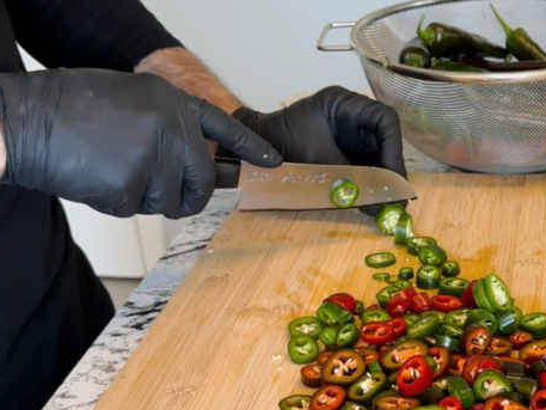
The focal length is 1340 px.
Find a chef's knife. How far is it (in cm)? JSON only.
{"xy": [308, 185], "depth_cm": 109.5}
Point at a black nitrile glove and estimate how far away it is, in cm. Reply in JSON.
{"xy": [116, 139], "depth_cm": 93.5}
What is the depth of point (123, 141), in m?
0.936
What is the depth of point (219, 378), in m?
0.925
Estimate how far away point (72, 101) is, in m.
0.922
